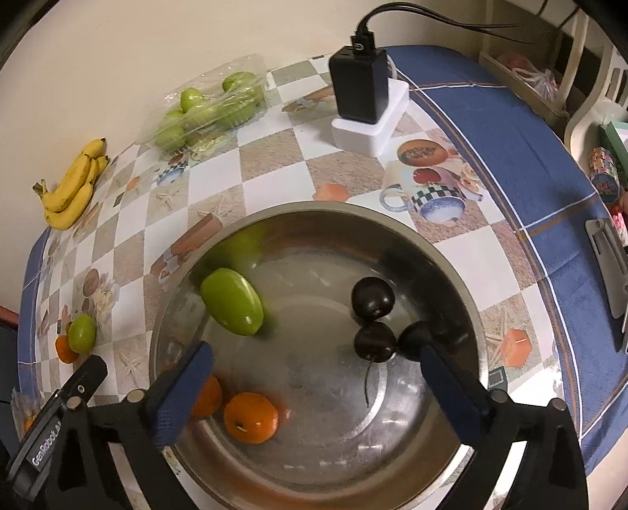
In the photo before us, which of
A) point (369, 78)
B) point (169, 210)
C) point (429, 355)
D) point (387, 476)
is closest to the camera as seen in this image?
point (429, 355)

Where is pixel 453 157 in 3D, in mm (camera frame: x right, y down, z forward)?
(137, -99, 208)

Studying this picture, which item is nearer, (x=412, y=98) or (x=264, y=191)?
(x=264, y=191)

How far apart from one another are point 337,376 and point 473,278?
0.125 metres

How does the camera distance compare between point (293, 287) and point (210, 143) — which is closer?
point (293, 287)

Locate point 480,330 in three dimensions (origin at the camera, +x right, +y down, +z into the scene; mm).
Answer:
(99, 43, 120)

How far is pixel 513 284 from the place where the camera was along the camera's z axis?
0.151m

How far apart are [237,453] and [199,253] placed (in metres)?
0.161

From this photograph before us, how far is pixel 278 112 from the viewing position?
28.0 cm

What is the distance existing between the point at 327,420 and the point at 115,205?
0.395 metres

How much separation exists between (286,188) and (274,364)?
153 millimetres

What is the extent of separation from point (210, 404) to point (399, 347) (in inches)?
5.40

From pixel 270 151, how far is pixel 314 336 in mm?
195

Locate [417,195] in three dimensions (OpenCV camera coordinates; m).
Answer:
(0.088, -0.052, 0.198)

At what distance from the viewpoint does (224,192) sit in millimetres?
242

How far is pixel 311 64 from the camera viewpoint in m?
0.323

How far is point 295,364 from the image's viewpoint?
16.5cm

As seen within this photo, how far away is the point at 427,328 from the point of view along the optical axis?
141 mm

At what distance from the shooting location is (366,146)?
0.705 ft

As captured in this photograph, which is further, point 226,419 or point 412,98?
point 412,98

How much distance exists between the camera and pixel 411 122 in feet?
0.774

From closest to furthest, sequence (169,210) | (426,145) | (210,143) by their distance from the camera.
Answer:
(426,145) < (169,210) < (210,143)

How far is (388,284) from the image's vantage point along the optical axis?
0.559 feet
